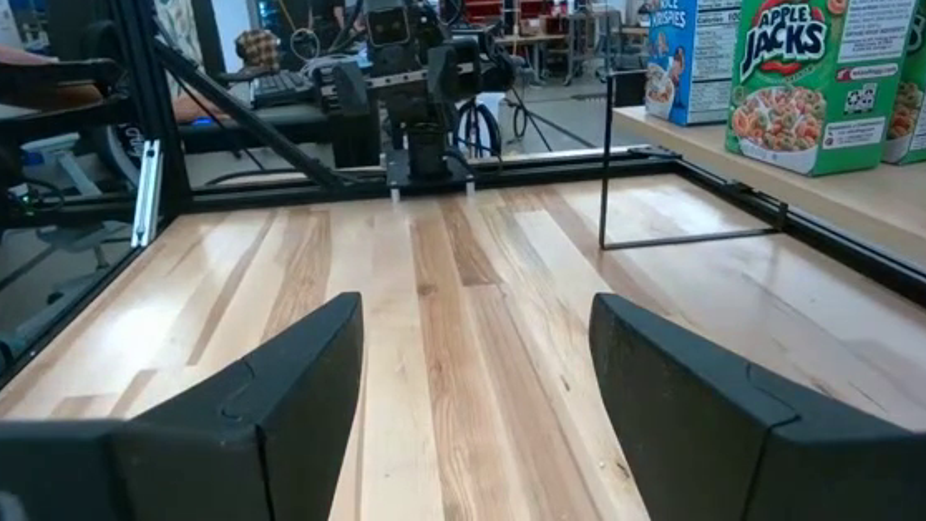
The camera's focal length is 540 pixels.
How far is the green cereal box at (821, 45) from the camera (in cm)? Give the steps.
Physical size ≈ 8.5 cm
Opposite edges: (739, 34), (901, 56)
Size in the image = √((901 − 739)² + (56 − 34)²) = 163 px
Depth = focal length × physical size / size in the image = 540 × 8.5 / 163 = 28.2 cm
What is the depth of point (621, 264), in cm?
53.7
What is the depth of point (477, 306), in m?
0.47
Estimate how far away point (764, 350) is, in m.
0.39
